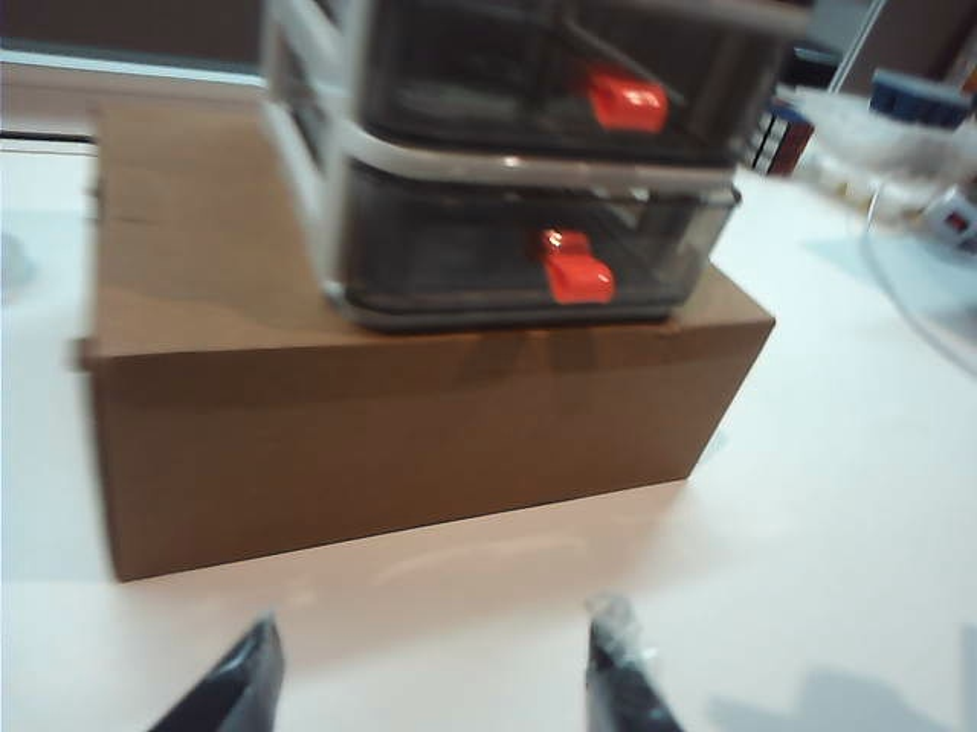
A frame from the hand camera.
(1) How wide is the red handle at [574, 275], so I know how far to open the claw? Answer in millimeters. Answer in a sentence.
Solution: I'd estimate 21 millimeters.
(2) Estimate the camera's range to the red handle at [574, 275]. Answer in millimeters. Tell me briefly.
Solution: Depth: 220 millimeters.
